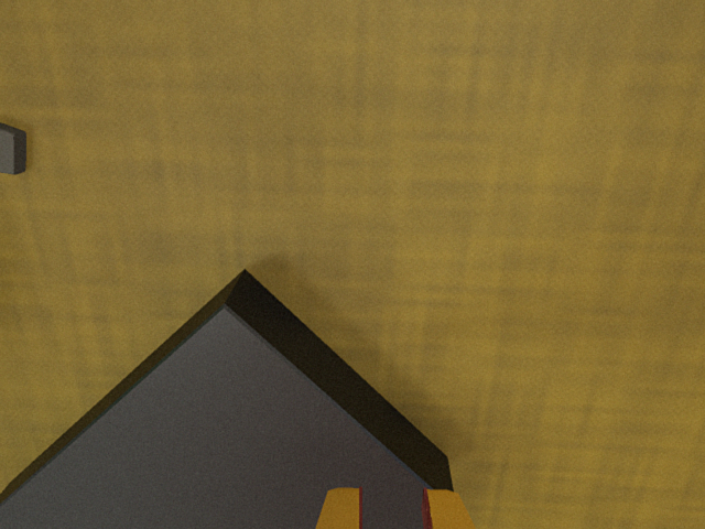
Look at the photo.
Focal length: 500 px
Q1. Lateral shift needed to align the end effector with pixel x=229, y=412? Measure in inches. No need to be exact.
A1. left: 2

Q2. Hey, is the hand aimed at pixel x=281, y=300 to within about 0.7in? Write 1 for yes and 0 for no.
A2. 0

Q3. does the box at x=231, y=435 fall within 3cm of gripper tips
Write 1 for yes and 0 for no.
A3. 0

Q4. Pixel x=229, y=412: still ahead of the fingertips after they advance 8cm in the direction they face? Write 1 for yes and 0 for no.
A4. 0

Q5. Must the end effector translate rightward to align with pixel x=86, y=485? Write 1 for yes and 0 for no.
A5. 0

